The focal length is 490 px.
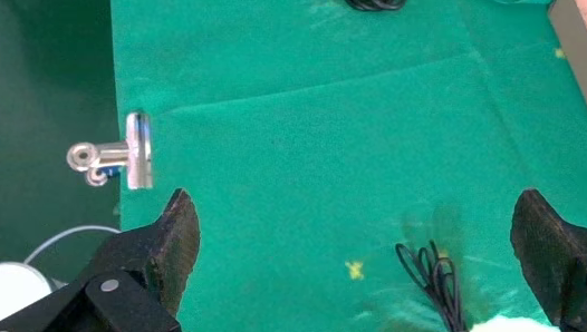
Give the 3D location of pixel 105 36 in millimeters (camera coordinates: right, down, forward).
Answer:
(-527, -366, 1405)

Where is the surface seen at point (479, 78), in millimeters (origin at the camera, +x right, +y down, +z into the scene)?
(170, -80, 435)

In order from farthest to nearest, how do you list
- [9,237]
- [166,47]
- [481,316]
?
[9,237] → [166,47] → [481,316]

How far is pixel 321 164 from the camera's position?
40.5 centimetres

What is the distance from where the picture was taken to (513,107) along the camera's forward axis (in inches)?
16.57

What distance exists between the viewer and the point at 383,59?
44.6 cm

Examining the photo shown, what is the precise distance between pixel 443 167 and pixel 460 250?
71 mm

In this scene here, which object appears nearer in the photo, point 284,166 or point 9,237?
point 284,166

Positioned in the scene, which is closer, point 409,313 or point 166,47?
point 409,313

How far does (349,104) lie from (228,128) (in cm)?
10.8

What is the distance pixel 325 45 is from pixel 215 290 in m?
0.242

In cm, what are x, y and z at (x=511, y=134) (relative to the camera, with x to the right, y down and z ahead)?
(18.8, -2.7, 40.9)

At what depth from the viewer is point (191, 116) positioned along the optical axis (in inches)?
16.91

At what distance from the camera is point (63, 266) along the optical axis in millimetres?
1136

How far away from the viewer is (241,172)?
1.330ft

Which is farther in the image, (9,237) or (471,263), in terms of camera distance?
(9,237)

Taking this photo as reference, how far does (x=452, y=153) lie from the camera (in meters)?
0.404

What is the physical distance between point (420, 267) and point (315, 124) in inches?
5.88

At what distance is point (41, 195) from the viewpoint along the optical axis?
1208 millimetres

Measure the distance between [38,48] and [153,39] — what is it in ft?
3.655

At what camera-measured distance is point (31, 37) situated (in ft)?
4.635

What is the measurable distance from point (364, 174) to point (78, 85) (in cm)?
115.6

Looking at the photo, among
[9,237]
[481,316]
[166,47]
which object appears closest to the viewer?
[481,316]
